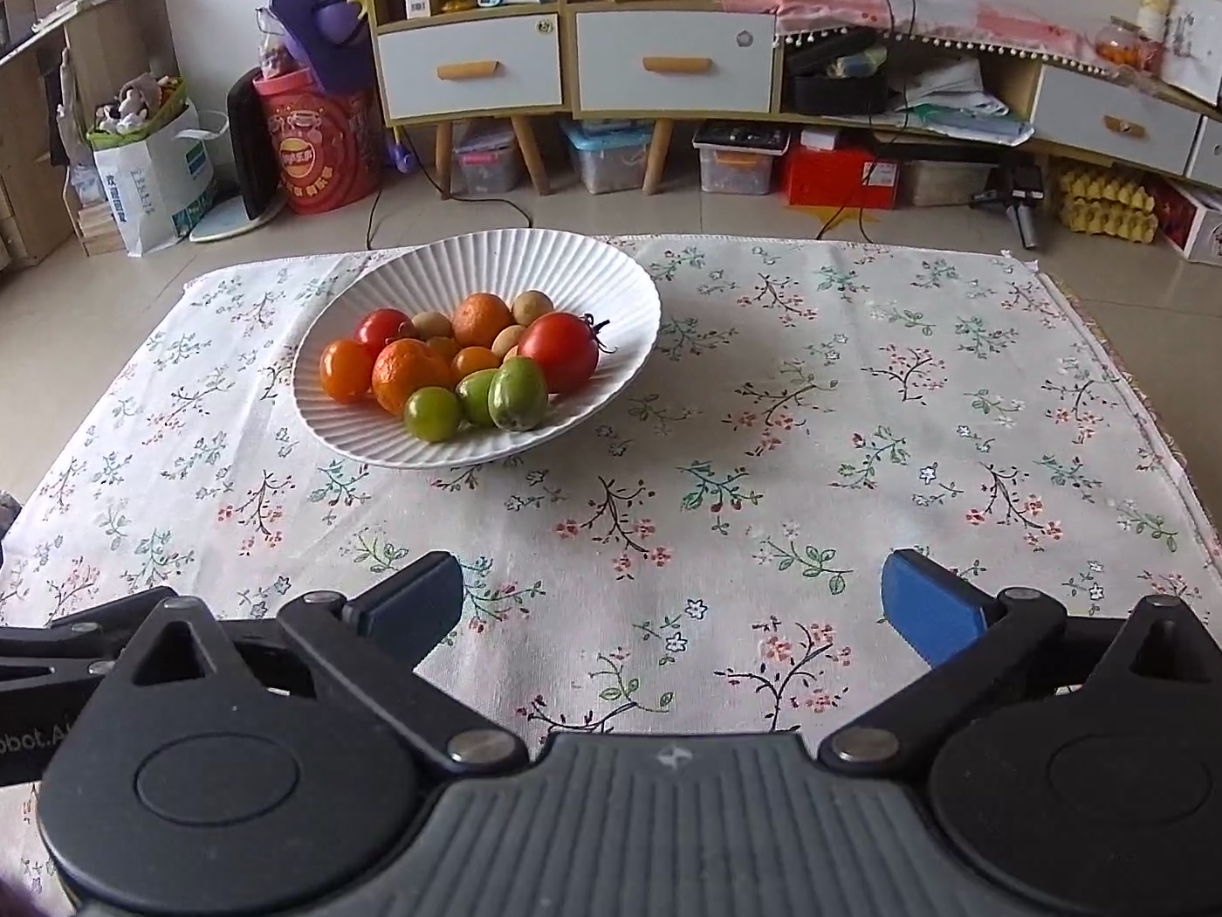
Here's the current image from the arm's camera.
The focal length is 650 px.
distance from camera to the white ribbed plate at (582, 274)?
39.3 centimetres
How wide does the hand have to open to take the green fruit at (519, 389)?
2.6 centimetres
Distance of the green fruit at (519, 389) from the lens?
28.5 centimetres
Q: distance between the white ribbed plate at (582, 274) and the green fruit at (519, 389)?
13.1 centimetres
